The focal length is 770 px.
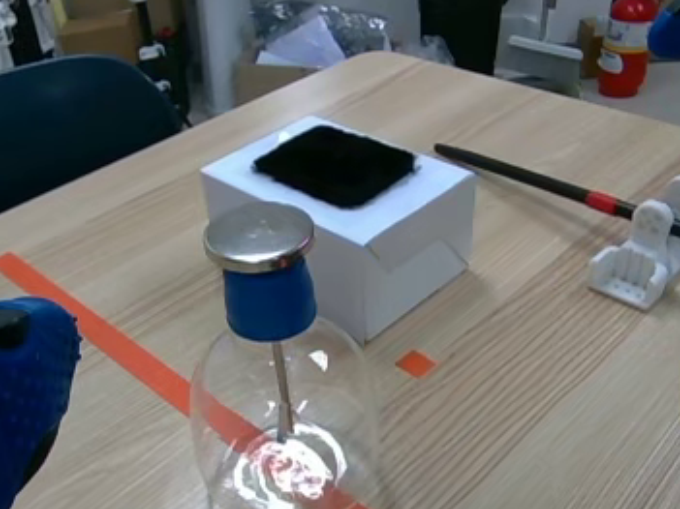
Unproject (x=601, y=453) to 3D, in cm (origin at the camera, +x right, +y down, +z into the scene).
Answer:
(14.4, 11.0, 41.4)

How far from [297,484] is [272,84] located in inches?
85.97

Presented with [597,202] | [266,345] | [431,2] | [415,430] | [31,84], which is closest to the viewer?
[266,345]

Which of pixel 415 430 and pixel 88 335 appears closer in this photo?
pixel 415 430

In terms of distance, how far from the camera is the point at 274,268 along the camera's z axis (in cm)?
30.7

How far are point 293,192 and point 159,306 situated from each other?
12.8 cm

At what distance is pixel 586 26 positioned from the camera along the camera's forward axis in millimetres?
2727

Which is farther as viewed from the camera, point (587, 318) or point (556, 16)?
point (556, 16)

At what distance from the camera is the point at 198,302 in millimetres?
542

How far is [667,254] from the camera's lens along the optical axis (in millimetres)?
535

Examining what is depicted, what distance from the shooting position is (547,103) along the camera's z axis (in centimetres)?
81.7

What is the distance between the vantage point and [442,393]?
18.01 inches

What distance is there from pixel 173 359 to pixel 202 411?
0.14m

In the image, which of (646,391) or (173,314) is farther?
(173,314)

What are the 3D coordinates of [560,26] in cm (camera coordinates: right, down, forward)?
(76.3, -78.6, 277.6)

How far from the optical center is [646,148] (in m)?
0.72

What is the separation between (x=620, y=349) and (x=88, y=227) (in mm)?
425

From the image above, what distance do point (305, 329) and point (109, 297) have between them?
0.864 feet

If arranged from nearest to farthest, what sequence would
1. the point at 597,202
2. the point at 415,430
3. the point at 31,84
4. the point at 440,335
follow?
1. the point at 415,430
2. the point at 440,335
3. the point at 597,202
4. the point at 31,84

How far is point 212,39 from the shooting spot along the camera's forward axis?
2.56 m

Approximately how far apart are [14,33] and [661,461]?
1.86m

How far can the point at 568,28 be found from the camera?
9.131 feet

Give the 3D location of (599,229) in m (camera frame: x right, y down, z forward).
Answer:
(0.202, -0.018, 0.608)
